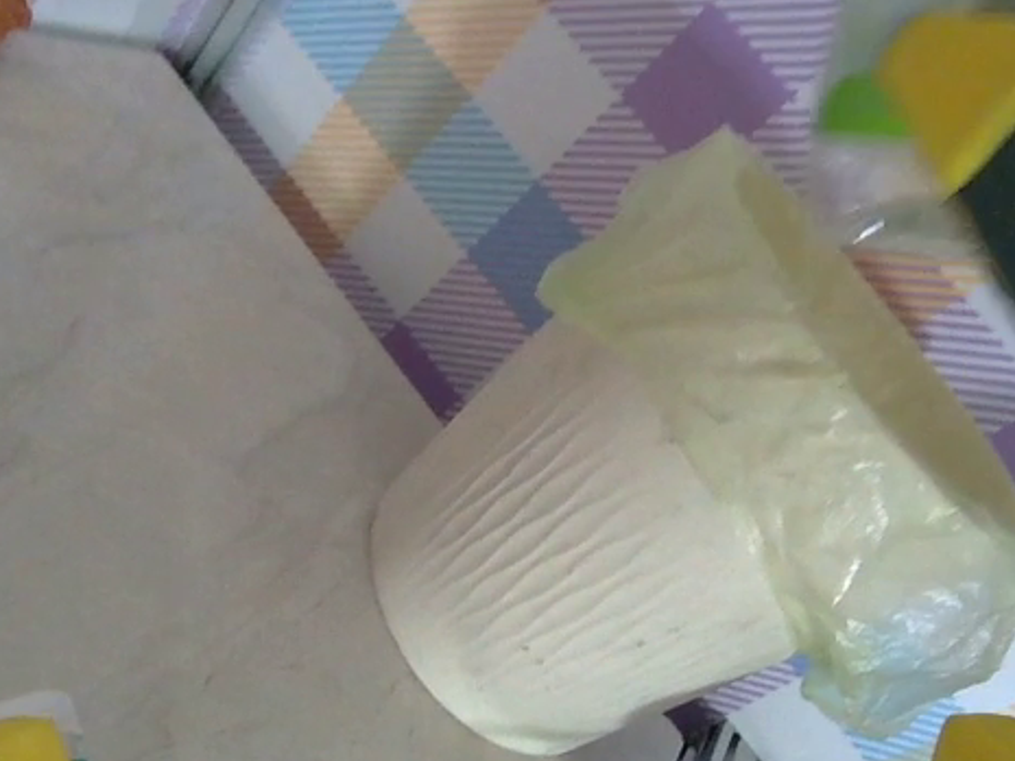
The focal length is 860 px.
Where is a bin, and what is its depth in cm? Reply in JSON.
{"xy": [548, 568], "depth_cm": 43.7}
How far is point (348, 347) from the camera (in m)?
0.655
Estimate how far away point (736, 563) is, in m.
0.386
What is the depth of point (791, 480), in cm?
35.7
